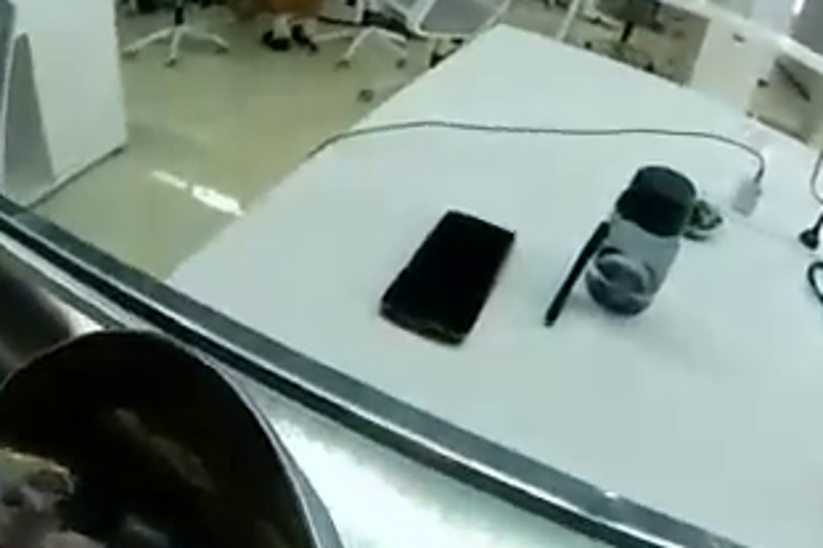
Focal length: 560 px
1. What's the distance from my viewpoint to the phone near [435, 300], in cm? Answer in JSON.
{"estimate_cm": 46.0}
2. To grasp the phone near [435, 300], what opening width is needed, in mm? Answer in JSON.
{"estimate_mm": 77}
